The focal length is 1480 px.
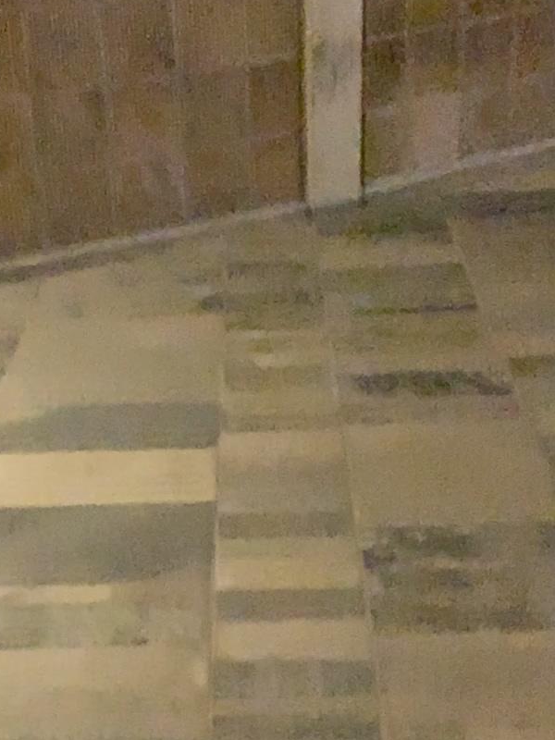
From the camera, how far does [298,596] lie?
296cm

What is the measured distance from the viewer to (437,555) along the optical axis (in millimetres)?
3097

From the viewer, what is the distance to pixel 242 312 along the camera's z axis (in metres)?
4.43

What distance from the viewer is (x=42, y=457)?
357 centimetres

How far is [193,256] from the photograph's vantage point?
491cm

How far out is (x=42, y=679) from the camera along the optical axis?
8.88 ft

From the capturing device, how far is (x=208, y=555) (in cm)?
312

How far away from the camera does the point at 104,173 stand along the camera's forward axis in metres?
4.90
